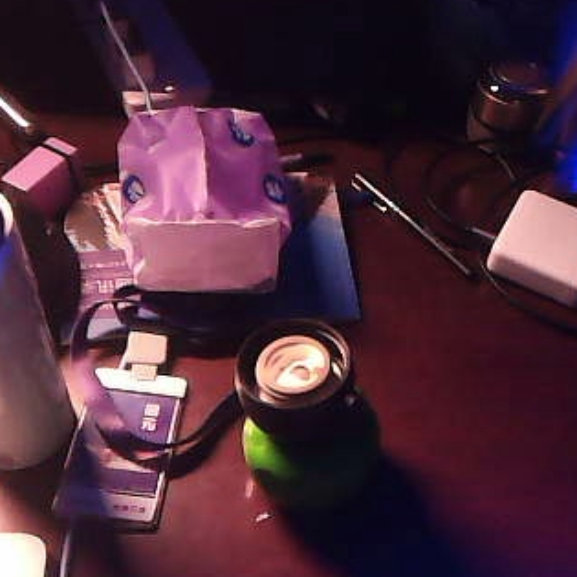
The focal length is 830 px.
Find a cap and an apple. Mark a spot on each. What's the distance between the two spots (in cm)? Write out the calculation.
Cap: at (292, 376), depth ≈ 43.5 cm
Apple: at (312, 462), depth ≈ 45.7 cm
Gap in the image plane ≈ 5.0 cm
Depth gap = 45.7 − 43.5 = 2.2 cm
Straight-line distance = √(gap in the image plane² + depth gap²) = √(5.0² + 2.2²) = 5.5 cm
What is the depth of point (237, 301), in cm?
59.2
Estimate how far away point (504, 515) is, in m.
0.516
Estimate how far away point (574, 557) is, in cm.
50.3
